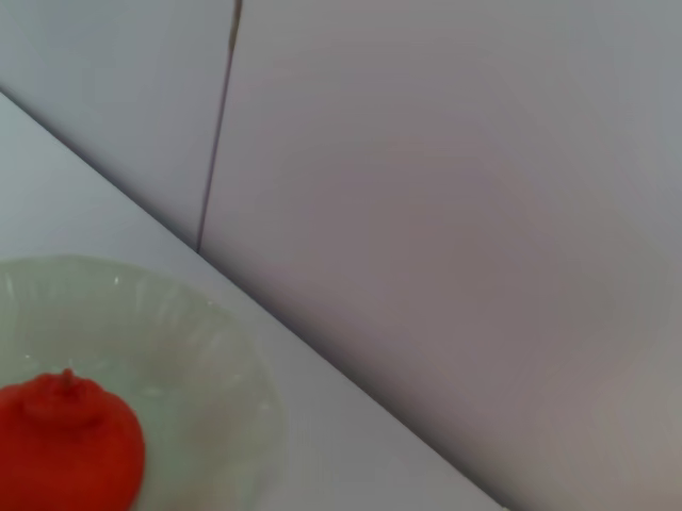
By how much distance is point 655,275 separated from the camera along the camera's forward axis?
1.047 ft

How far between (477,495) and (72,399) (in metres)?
0.251

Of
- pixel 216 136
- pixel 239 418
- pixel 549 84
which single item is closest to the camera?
pixel 549 84

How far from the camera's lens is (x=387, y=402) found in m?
0.461

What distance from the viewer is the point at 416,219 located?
39.3 centimetres

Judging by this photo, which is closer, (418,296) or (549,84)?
(549,84)

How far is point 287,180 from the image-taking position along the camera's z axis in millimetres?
447

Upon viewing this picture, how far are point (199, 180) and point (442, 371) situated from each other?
238 millimetres

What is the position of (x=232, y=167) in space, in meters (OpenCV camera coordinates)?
(-0.085, -0.066, 0.477)

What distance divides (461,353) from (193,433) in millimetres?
169

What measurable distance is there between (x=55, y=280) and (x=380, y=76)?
8.96 inches

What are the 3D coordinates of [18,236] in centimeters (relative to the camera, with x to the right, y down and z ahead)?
(-24.2, -1.5, 48.0)

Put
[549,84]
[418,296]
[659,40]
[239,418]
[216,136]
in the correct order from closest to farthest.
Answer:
[659,40] < [549,84] < [239,418] < [418,296] < [216,136]

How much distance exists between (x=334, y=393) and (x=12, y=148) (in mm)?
359

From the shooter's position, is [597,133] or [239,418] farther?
[239,418]

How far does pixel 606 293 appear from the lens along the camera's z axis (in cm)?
33.8

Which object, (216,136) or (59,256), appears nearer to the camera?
(59,256)

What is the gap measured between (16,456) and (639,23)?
33.7 centimetres

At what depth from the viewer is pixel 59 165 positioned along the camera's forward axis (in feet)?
1.847

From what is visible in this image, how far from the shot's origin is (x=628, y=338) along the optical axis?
0.339 m

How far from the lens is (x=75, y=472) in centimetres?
29.7

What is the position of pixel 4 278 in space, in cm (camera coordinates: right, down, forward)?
(-19.8, 1.2, 37.6)

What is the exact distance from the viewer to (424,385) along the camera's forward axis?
0.435 metres
